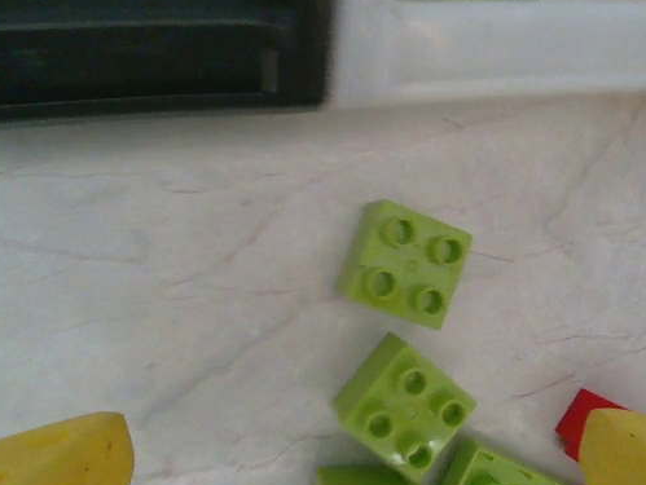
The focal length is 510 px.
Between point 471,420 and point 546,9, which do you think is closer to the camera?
point 546,9

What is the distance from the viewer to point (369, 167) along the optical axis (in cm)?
16.8

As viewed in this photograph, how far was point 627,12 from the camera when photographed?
0.132 meters

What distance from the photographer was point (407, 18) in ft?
0.398

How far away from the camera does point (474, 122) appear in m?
0.174

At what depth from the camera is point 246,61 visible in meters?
0.124

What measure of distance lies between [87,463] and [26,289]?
0.091 meters

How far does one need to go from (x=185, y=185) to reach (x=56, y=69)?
50mm

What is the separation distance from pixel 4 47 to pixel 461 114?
0.131 meters

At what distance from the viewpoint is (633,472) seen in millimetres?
75

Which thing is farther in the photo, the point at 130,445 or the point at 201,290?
the point at 201,290

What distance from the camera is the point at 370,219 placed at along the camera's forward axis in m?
0.158

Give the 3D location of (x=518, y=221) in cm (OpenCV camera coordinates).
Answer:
(7.0, -0.7, 17.8)

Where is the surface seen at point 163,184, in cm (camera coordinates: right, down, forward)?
(-4.9, -1.8, 15.8)

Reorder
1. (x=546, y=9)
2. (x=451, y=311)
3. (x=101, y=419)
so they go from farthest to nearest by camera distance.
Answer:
(x=451, y=311) → (x=546, y=9) → (x=101, y=419)

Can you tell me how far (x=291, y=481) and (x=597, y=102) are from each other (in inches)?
6.78

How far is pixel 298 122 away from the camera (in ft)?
0.539

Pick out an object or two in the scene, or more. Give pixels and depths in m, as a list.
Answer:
- loose green bricks (404, 264): 0.150 m
- white bin (514, 43): 0.132 m
